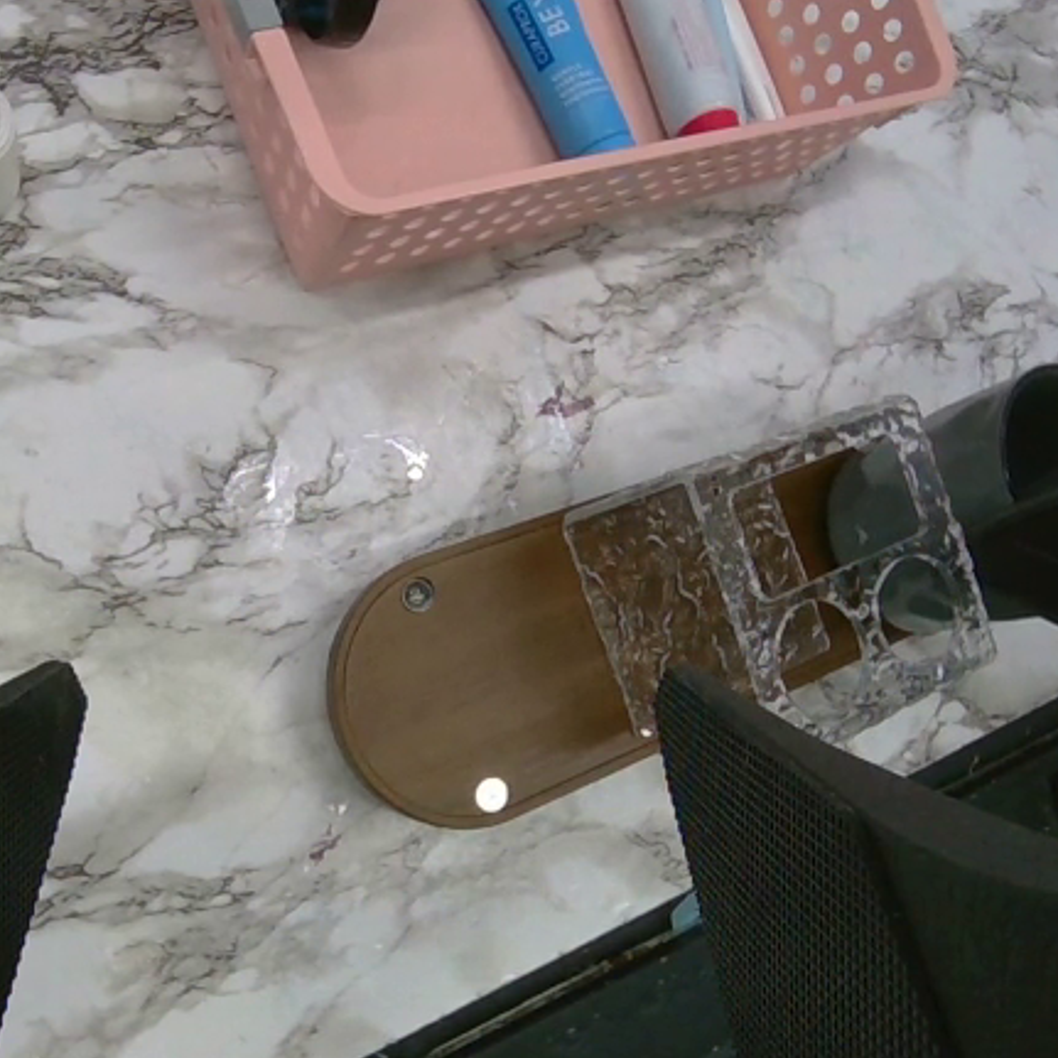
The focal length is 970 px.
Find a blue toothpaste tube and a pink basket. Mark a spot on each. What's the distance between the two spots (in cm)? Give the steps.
Blue toothpaste tube: pixel (531, 6), depth ~ 40.2 cm
Pink basket: pixel (398, 148), depth ~ 39.6 cm
Offset across the image ~ 8.4 cm
Depth offset = 40.2 - 39.6 = 0.6 cm
Distance = sqrt(offset across the image**2 + depth offset**2) = sqrt(8.4**2 + 0.6**2) = 8.4 cm
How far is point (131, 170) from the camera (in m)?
0.359
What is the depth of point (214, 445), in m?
0.356
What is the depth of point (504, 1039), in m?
0.364
